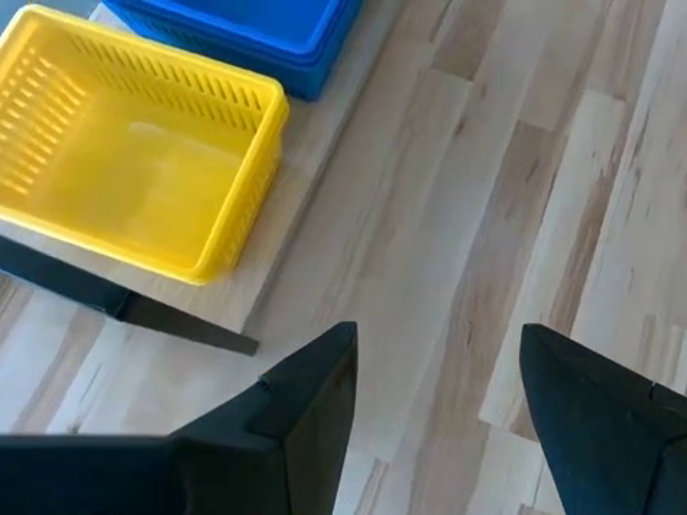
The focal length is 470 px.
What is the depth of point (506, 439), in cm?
32.2
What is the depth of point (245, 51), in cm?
27.3
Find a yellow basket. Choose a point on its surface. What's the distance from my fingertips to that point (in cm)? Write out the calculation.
Where the fingertips would meet: pixel (448, 346), depth ≈ 11.0 cm
Yellow basket: pixel (114, 159), depth ≈ 31.0 cm
Ahead = object depth − fingertip depth = 31.0 − 11.0 = 20.0 cm
Right of the fingertips ≈ -20.4 cm
Down from the fingertips ≈ -8.9 cm
Distance = √(ahead² + right² + down²) = √(20.0² + (-20.4)² + (-8.9)²) = 29.9 cm
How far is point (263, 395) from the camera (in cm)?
7.0
